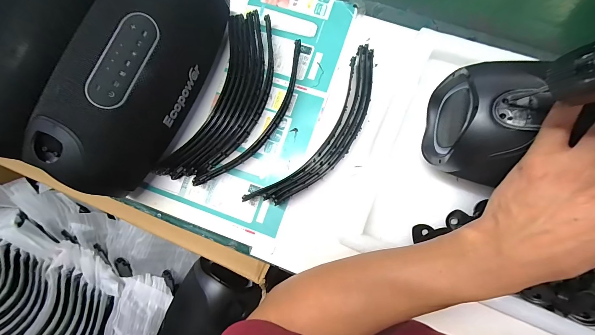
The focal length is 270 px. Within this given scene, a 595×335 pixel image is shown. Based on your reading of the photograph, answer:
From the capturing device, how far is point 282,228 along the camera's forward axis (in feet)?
1.222

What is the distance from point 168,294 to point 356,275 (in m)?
0.368

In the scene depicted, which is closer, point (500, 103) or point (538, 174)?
point (538, 174)

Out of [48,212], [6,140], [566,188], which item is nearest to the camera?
[566,188]

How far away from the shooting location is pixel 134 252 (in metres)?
0.466

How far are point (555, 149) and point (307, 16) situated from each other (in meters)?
0.337

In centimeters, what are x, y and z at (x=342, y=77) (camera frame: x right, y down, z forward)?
(6.3, -12.7, 38.6)

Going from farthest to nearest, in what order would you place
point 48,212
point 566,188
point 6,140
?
point 48,212
point 6,140
point 566,188

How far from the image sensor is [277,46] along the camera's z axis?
0.404 metres

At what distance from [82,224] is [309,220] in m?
0.395

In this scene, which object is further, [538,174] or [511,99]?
[511,99]

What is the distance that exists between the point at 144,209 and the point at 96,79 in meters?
0.187

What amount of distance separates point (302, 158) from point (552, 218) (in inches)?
10.31

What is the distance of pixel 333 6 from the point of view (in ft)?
1.295

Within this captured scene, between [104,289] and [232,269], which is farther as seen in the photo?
[104,289]

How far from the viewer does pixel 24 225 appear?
0.463 metres

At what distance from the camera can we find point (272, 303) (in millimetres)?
291

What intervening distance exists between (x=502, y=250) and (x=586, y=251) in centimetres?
5.2

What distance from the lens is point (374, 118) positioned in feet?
1.236

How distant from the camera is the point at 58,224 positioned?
0.478 m

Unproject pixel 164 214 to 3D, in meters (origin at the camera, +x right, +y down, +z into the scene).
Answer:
(-0.189, 0.067, 0.390)

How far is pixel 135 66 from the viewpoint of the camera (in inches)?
11.26

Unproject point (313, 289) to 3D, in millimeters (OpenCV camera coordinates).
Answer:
(16, 126, 284)
